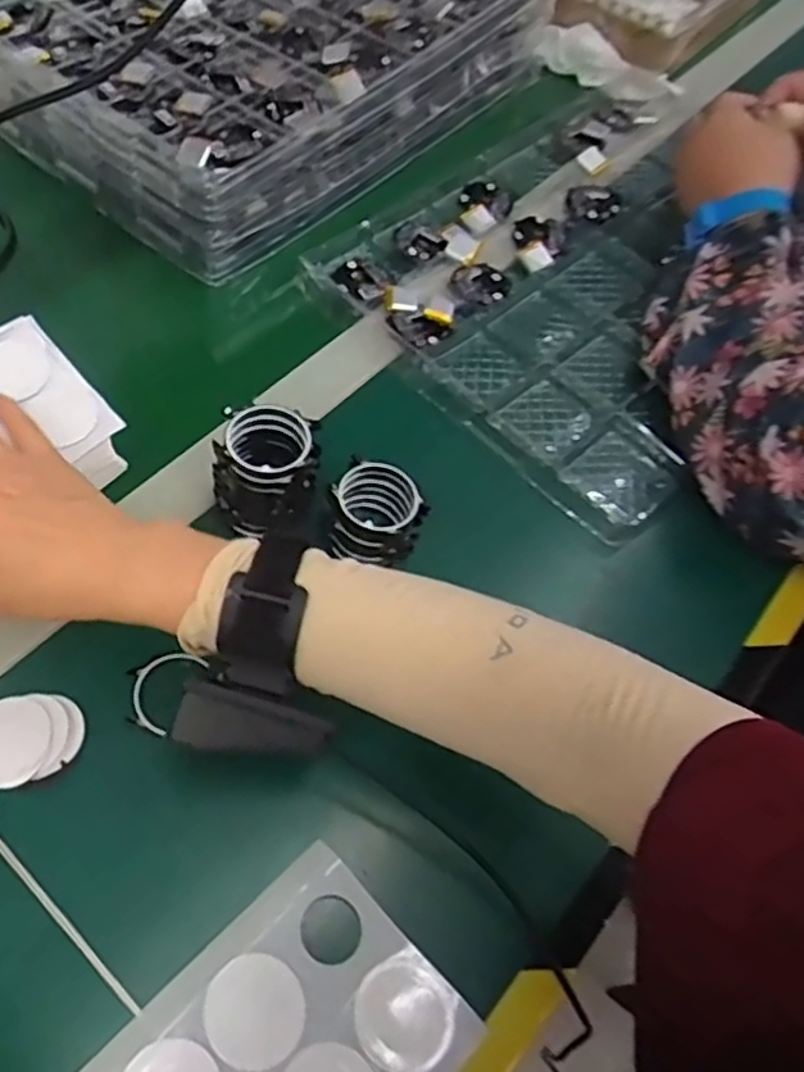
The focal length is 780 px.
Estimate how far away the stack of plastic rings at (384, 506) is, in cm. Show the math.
Opposite edges: (378, 460), (378, 565)
True size ~ 6.1 cm
Apparent size = 565 - 460 = 105 px
Distance = focal length * true size / apparent size = 780 * 6.1 / 105 = 45.3 cm
